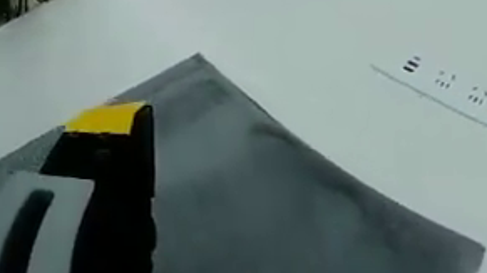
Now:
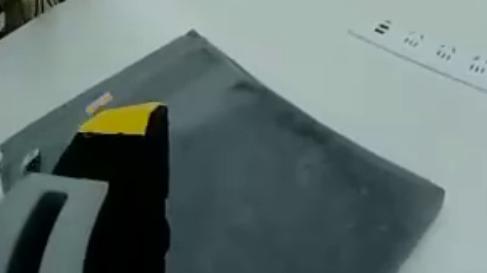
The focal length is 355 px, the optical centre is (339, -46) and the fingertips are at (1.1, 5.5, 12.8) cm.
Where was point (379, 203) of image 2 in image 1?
[416, 261]
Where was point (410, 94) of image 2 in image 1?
[444, 143]
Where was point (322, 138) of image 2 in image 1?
[355, 193]
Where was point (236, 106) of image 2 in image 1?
[254, 151]
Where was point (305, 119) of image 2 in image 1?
[336, 173]
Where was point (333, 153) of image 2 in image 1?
[368, 209]
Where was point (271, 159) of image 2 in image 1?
[299, 215]
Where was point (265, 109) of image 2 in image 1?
[289, 159]
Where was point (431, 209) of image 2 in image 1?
[471, 267]
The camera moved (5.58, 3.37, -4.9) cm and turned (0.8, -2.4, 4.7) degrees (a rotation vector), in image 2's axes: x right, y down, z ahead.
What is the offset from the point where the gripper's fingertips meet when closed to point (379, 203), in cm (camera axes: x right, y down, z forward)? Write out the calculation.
Match in image 1: (416, 261)
Lens distortion: too large to triangulate
Depth ≈ 23.6 cm
Right of the camera ≈ 3.3 cm
Down from the camera ≈ 20.4 cm
From the fingertips = (right, down, depth) - fingertips = (3.3, 20.4, 23.6) - (1.1, 5.5, 12.8) = (2.2, 14.9, 10.8) cm
Between the fingers? no
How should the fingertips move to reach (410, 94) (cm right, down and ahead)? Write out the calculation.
Match in image 1: (444, 143)
Lens distortion: too large to triangulate
Depth ≈ 33.8 cm
Right of the camera ≈ 7.4 cm
Down from the camera ≈ 14.4 cm
From the fingertips = (right, down, depth) - fingertips = (7.4, 14.4, 33.8) - (1.1, 5.5, 12.8) = (6.3, 8.9, 21.0) cm
Between the fingers? no
